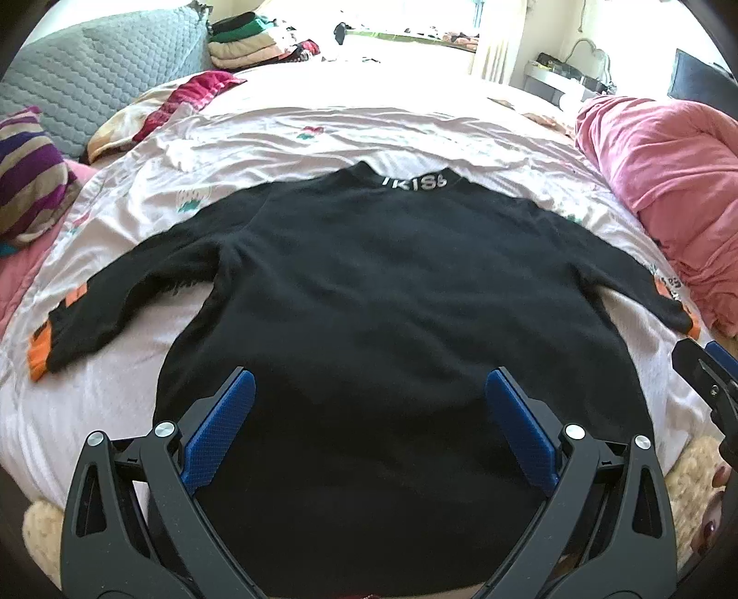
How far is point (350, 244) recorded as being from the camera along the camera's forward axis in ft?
0.938

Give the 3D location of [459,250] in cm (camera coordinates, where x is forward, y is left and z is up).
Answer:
(28.9, -9.7, 4.6)

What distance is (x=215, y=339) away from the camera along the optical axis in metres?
0.180

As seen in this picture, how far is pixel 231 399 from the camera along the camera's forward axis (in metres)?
0.089

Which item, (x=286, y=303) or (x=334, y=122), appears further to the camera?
(x=334, y=122)

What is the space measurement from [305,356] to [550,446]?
0.156m

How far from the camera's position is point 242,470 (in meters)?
0.136

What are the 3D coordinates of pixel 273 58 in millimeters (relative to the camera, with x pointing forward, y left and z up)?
(1236, 588, 1459)

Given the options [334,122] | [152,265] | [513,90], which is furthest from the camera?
[513,90]

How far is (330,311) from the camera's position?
226mm

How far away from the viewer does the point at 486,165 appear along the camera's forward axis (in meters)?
0.432

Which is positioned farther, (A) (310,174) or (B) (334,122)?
(B) (334,122)

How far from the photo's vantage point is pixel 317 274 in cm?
25.2

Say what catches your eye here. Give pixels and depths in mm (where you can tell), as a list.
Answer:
- black sweater [392,323]: 220 mm
- bed [323,120]: 517 mm
- striped pillow [32,184]

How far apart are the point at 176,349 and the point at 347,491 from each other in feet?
0.492

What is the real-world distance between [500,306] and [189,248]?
29.8cm

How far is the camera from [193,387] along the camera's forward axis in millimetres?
153

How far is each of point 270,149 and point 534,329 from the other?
466 millimetres
